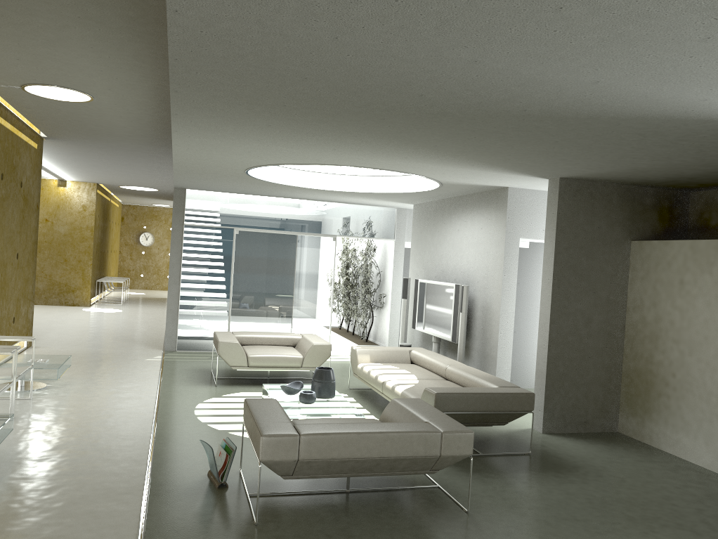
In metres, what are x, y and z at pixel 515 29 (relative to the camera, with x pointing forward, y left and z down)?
(2.59, -0.65, -1.00)

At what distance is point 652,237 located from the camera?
688 centimetres

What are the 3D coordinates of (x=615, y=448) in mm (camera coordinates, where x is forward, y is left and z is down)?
(6170, -2535, 1774)

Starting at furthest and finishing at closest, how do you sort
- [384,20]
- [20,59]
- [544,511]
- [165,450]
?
[20,59] → [165,450] → [544,511] → [384,20]

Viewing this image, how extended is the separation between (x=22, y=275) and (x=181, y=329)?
250 cm

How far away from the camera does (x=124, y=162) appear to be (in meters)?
12.1

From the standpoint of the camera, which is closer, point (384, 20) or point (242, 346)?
point (384, 20)

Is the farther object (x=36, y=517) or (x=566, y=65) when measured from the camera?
(x=36, y=517)

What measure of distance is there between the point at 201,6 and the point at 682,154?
399 centimetres

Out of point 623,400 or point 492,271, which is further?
point 492,271

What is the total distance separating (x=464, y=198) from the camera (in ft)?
28.5

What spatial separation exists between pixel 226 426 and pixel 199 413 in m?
0.55

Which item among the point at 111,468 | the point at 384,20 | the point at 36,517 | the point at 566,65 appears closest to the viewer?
the point at 384,20

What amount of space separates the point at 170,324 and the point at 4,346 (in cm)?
442

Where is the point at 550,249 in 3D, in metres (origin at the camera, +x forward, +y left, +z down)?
(6.61, -2.03, -0.22)

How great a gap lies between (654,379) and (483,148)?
3.12 meters

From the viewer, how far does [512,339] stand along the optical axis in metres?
7.61

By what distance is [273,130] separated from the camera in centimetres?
503

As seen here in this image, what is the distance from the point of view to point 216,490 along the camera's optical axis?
14.5ft

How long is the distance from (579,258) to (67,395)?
5776mm

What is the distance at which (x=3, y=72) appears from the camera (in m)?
6.07

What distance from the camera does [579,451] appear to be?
19.7ft

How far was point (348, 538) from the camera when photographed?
380 cm
